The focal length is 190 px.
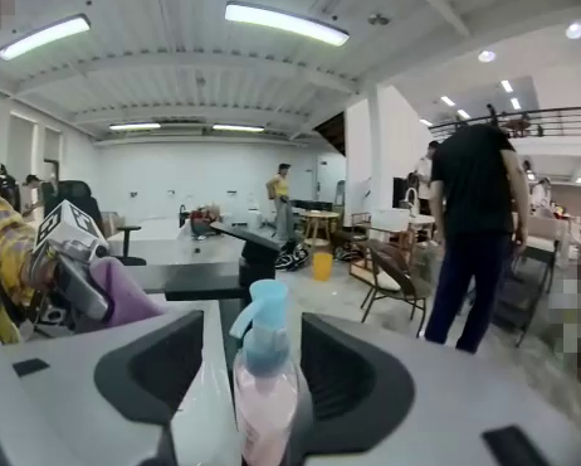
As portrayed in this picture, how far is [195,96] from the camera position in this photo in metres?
2.847

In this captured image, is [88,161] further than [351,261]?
Yes

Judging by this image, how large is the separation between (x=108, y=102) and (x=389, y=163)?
5207mm

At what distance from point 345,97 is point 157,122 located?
4.361 m

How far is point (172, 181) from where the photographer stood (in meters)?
4.530

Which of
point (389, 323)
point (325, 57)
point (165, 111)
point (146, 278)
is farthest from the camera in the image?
point (165, 111)

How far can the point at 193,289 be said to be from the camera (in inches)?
8.40

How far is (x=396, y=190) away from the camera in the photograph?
275.0 centimetres

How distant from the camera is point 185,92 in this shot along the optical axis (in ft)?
8.618

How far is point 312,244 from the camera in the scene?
9.453ft

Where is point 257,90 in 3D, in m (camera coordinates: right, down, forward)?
(-0.517, -2.650, 2.948)

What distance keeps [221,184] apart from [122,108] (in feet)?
10.464

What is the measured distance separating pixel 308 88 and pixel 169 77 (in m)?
2.452

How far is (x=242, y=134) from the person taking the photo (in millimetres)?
4764

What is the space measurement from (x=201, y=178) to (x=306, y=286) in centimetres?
433.5

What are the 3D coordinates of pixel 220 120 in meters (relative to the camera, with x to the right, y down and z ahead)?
(-1.665, -2.851, 4.072)

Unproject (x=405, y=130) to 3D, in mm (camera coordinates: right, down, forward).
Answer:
(2556, -2123, 3594)

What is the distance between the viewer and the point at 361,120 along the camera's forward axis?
11.115 feet

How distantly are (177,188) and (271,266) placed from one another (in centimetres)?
552.0

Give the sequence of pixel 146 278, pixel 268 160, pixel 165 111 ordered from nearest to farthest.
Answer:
pixel 146 278, pixel 165 111, pixel 268 160

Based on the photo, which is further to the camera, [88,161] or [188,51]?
[88,161]

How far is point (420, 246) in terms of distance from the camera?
83.22 inches

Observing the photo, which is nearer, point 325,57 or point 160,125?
point 325,57
